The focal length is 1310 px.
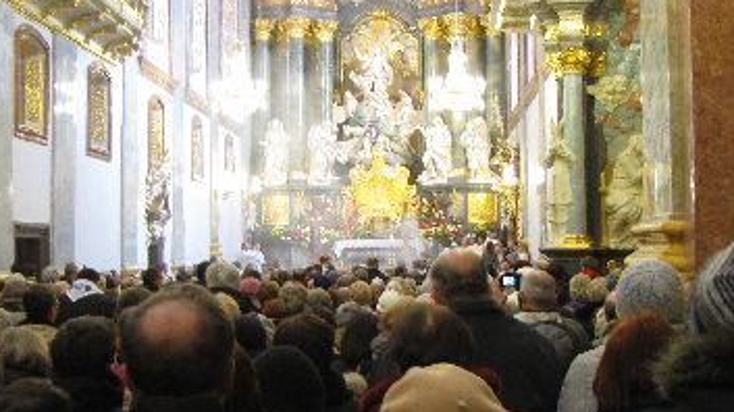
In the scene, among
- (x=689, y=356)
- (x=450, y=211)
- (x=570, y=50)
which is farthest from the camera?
(x=450, y=211)

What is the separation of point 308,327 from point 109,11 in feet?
46.9

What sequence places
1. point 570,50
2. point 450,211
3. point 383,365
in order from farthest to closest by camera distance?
point 450,211 → point 570,50 → point 383,365

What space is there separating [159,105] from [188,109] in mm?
3332

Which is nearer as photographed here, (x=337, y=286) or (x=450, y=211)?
(x=337, y=286)

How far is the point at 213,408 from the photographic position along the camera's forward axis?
290cm

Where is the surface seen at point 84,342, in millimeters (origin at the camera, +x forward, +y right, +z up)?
(4320, -943, -454)

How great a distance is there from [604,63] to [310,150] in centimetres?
2290

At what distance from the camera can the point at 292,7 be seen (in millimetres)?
40186

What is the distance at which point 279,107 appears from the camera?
4019cm

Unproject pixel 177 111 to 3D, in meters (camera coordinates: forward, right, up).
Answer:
(28.70, -4.17, 2.08)

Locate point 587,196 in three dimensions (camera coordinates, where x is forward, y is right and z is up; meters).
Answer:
(17.10, 2.86, 0.12)

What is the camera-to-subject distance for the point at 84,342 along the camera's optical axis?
4320 millimetres

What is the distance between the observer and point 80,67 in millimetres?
20582

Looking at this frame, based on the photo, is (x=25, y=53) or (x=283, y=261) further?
(x=283, y=261)

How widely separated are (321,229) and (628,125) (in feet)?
73.9

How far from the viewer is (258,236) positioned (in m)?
38.6

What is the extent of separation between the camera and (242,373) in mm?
3686

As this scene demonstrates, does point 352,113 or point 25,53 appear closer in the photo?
point 25,53

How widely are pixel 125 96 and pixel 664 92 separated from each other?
52.9 feet

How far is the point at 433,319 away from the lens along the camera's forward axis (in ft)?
14.7

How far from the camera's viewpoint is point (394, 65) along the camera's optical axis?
41145 millimetres

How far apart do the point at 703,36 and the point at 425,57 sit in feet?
110
